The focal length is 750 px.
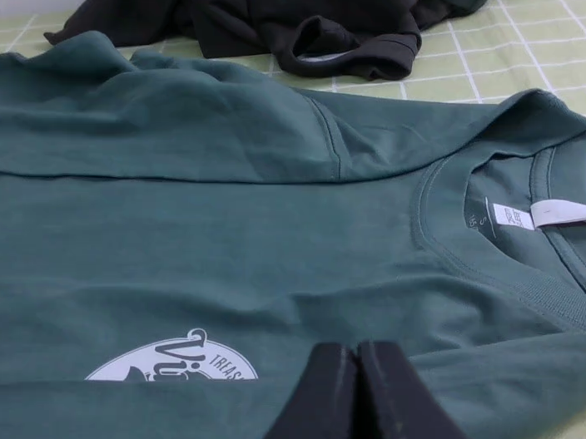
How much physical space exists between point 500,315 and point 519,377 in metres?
0.04

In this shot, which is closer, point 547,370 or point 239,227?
point 547,370

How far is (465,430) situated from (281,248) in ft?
0.47

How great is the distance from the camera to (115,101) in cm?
48.9

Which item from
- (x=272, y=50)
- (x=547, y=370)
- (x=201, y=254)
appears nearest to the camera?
(x=547, y=370)

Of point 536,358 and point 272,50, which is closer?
point 536,358

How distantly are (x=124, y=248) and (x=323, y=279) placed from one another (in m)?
0.11

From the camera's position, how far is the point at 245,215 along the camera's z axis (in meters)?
0.41

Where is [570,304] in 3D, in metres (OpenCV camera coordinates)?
(0.119, 0.037, 0.319)

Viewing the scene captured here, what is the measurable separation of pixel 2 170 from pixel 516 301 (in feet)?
1.02

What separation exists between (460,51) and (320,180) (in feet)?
0.68

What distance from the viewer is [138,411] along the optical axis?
30.4 cm

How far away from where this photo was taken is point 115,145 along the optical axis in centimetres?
47.0

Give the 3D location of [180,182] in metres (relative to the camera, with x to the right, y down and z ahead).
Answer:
(-0.065, -0.022, 0.442)

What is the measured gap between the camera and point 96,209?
429mm

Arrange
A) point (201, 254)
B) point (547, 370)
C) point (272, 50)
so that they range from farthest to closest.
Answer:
point (272, 50) → point (201, 254) → point (547, 370)

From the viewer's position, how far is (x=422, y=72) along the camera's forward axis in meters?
0.54

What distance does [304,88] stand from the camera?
1.760 ft

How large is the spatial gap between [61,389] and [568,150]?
0.29m

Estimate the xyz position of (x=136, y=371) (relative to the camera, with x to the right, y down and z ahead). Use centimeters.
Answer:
(-6.6, 6.4, 32.5)

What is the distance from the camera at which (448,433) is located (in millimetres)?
87

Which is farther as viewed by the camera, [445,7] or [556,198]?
[445,7]

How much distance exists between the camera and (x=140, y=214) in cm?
42.0
